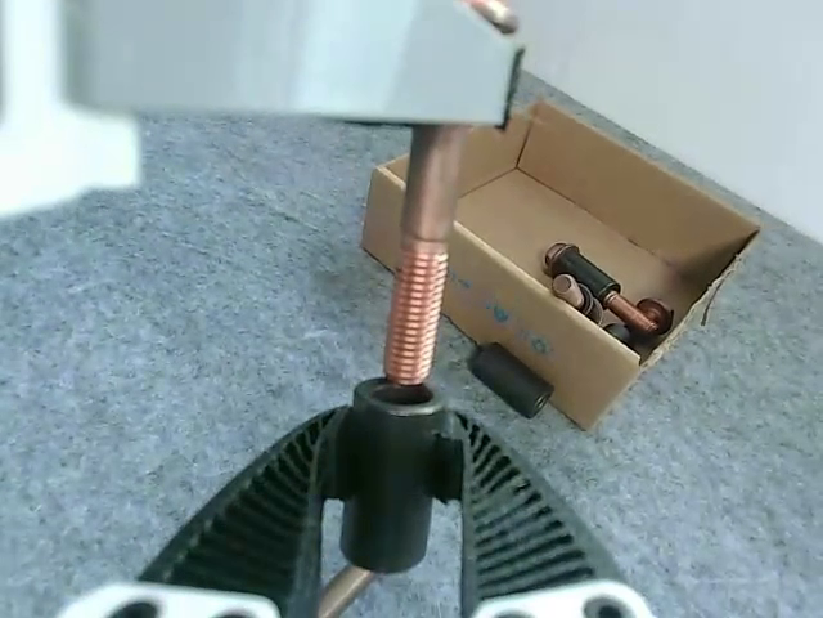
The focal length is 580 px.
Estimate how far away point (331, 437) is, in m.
0.111
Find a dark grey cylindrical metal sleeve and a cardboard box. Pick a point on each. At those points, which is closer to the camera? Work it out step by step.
Dark grey cylindrical metal sleeve: at (493, 363), depth ≈ 26.0 cm
Cardboard box: at (544, 183), depth ≈ 38.8 cm
Comparison: 26.0 < 38.8
Closer: dark grey cylindrical metal sleeve
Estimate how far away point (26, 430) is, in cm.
21.2
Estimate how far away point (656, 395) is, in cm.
28.3
